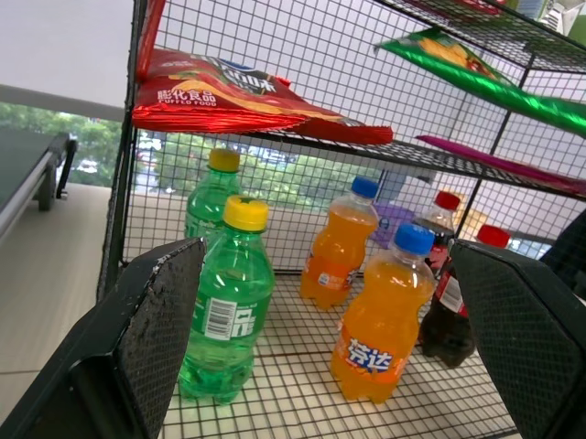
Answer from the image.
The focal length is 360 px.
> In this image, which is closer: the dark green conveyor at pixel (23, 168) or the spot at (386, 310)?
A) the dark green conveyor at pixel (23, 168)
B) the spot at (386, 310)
B)
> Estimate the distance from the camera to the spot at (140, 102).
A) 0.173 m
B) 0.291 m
A)
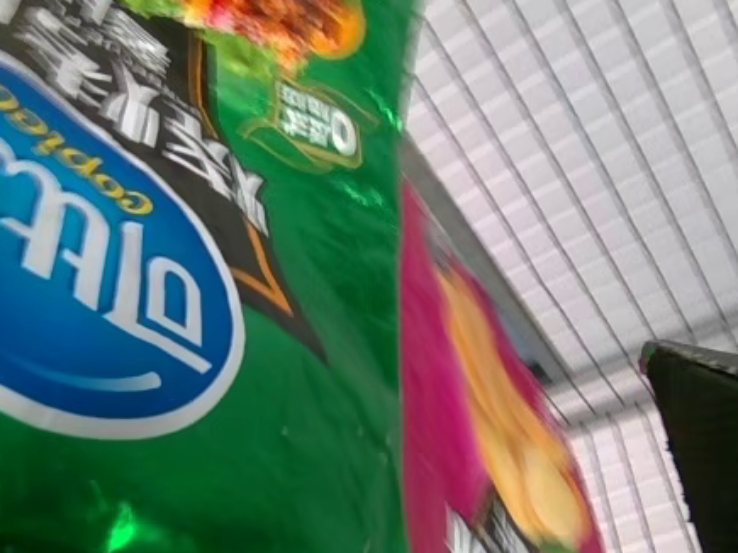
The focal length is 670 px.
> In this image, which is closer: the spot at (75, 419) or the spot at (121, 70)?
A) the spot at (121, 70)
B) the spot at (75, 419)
B)
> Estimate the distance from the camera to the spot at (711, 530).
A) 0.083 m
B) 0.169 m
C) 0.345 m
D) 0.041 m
A)
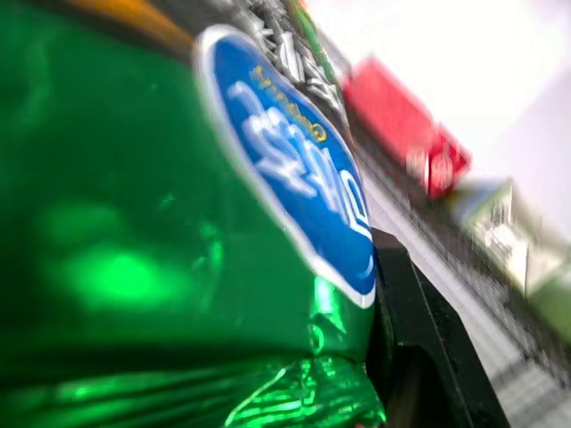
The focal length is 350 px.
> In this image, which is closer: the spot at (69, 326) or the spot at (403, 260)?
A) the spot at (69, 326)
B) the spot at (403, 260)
A)
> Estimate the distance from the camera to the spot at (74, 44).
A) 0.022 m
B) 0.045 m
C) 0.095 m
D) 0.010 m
B)
